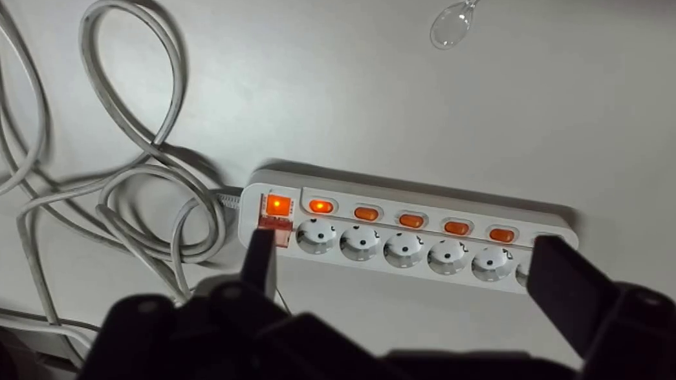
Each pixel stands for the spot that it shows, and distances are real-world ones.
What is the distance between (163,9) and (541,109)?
13.51 inches

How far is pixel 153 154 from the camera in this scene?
445mm

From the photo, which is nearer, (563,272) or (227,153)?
(563,272)

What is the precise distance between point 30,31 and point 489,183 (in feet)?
1.46

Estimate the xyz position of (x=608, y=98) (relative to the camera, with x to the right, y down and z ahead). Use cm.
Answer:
(23.6, -8.0, 42.8)

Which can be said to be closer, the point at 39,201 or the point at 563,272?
the point at 563,272

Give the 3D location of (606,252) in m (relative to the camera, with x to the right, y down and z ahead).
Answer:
(0.271, 0.063, 0.493)

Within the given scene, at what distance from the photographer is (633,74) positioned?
1.377 ft

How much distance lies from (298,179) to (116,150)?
0.18m

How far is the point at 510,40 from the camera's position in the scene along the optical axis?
410 mm

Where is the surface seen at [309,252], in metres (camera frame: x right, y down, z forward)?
(-0.028, 0.060, 0.457)

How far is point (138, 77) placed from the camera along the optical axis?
430 millimetres

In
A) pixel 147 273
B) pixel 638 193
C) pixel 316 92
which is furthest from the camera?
pixel 147 273

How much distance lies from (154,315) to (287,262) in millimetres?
410

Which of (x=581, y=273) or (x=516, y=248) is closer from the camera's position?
(x=581, y=273)

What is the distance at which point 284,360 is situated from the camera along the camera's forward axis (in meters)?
0.09

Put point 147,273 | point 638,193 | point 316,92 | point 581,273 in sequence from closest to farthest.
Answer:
point 581,273 < point 316,92 < point 638,193 < point 147,273

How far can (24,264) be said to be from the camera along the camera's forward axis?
519 mm

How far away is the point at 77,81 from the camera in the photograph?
0.43 m

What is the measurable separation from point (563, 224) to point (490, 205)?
6.6 centimetres

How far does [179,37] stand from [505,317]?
44.2 centimetres

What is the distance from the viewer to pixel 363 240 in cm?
46.8

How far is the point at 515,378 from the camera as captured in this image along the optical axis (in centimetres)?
9.2
